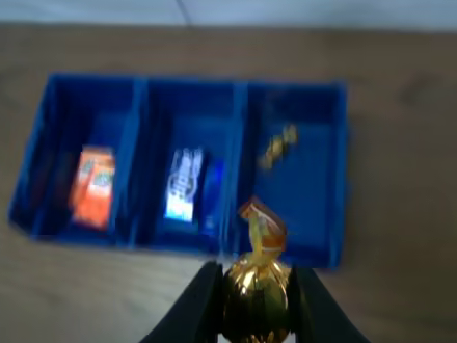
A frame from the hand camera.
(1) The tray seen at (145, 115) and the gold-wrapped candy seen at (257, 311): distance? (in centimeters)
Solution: 28.0
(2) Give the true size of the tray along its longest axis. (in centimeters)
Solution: 28.7
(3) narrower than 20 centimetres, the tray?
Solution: yes
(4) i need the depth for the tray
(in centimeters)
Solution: 32.5
